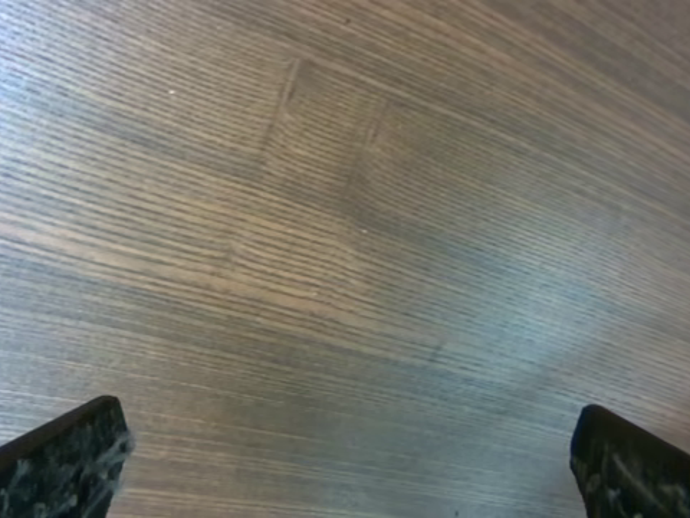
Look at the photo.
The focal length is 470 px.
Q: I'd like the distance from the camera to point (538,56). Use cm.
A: 19.7
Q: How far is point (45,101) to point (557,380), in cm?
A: 25.3
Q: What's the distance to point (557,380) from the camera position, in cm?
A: 23.8
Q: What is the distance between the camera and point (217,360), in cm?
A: 19.0
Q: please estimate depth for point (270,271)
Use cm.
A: 18.7
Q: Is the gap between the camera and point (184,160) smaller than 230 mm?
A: Yes.
